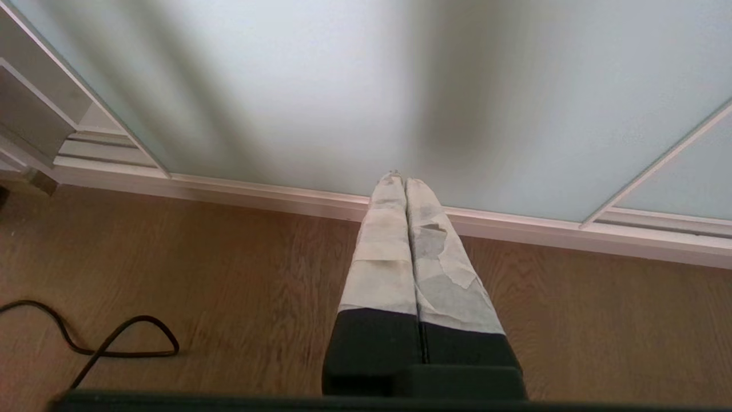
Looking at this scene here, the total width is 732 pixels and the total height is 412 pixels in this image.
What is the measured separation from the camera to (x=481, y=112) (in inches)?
18.48

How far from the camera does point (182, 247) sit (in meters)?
0.75

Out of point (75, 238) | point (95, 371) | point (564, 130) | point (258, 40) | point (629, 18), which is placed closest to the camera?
point (629, 18)

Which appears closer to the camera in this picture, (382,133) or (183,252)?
(382,133)

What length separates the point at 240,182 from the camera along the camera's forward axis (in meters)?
0.74

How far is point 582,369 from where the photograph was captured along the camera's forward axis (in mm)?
676

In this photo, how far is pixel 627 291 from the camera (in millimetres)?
744

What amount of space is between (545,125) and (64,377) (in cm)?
87.8

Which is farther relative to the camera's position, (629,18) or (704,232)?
(704,232)

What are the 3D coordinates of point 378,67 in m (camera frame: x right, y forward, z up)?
(0.015, 0.429, 0.162)

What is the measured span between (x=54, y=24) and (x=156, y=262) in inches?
17.48

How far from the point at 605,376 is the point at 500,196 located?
1.281 ft

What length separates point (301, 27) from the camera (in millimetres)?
399

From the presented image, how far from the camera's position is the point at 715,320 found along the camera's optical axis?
2.357 feet

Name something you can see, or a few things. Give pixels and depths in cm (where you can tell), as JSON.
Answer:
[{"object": "black cable", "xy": [111, 341]}, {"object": "wooden floor", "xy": [229, 275], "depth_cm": 72.4}]

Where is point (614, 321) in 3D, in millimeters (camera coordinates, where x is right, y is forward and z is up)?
(489, 718, -225)

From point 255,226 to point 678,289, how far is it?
88.1 cm

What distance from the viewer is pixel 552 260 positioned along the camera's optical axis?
30.33 inches
